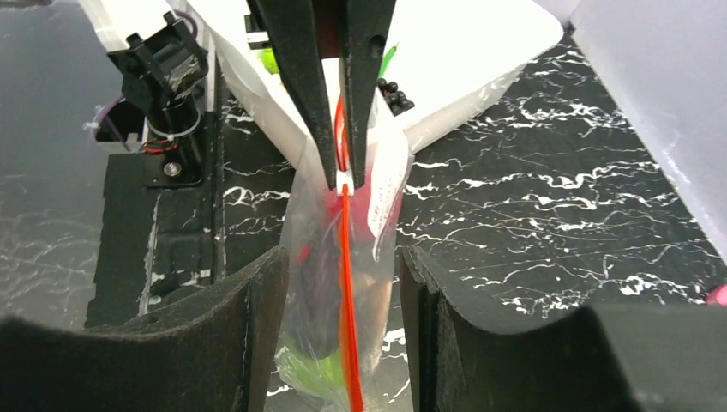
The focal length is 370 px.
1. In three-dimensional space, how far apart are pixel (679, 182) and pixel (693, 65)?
186 mm.
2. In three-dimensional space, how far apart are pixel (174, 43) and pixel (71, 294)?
278 mm.
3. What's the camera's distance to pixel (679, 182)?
605 mm.
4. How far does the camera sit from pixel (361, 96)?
176 mm.
